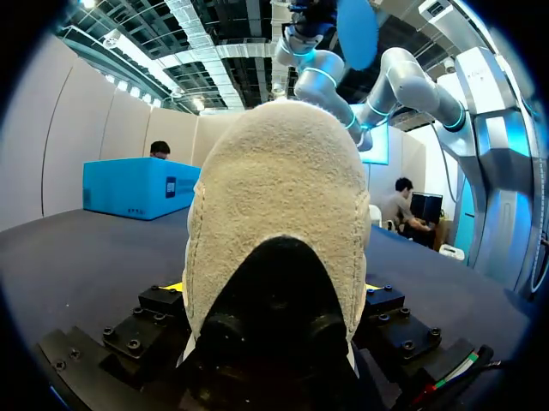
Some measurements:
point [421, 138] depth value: 232.6cm
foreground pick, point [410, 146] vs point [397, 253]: point [397, 253]
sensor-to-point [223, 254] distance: 5.6cm
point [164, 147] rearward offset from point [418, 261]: 126.9cm
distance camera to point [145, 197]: 32.7cm
